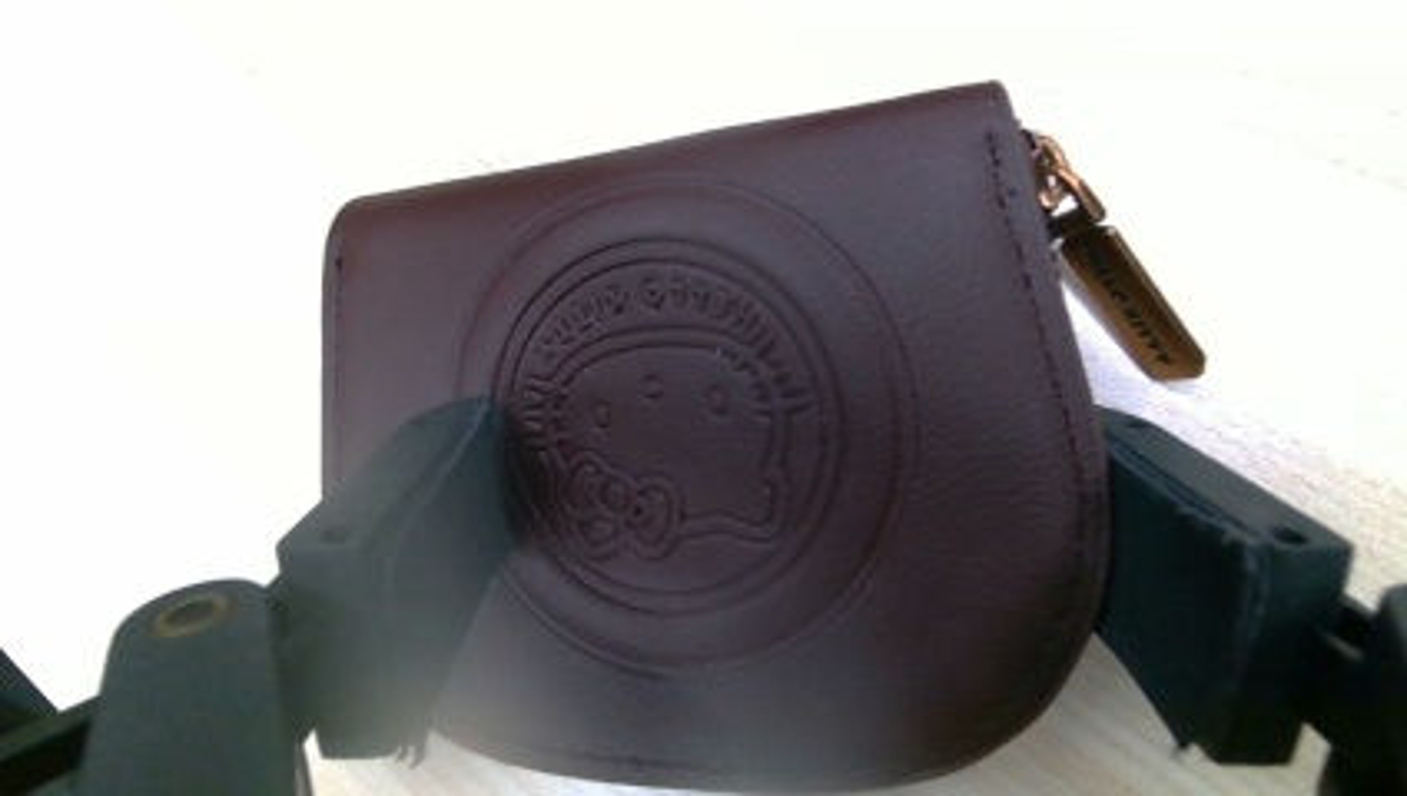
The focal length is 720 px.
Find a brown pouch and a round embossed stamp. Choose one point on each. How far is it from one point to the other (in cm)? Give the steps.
Brown pouch: at (744, 306), depth ≈ 9.0 cm
Round embossed stamp: at (681, 343), depth ≈ 9.3 cm
Gap across the image ≈ 0.9 cm
Depth gap = 9.3 - 9.0 = 0.3 cm
Distance = sqrt(gap across the image^2 + depth gap^2) = sqrt(0.9^2 + 0.3^2) = 0.9 cm
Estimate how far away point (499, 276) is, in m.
0.10
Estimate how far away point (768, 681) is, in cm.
9.2
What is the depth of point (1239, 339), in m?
0.10
